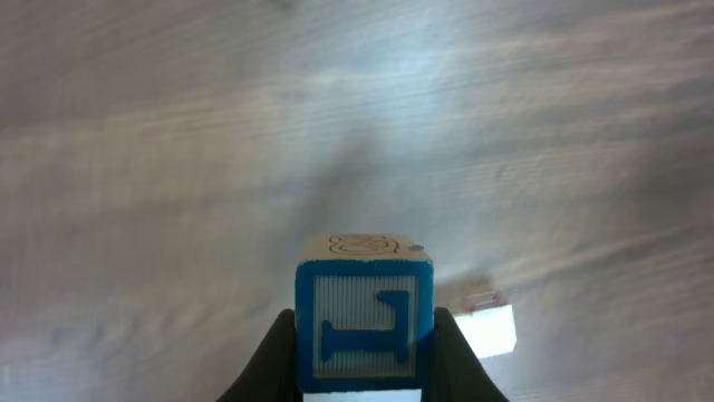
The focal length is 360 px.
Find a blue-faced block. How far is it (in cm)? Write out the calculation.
Location: (365, 273)
Edge pixels: (297, 314), (432, 310)
Span in pixels = sqrt((432 - 297)**2 + (314 - 310)**2) = 135 px
Actual span ~ 2.8 cm
Depth = focal length * actual span / span in pixels = 360 * 2.8 / 135 = 7.5 cm
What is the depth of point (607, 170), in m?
0.27
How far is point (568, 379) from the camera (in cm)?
30.2
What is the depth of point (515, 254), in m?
0.28
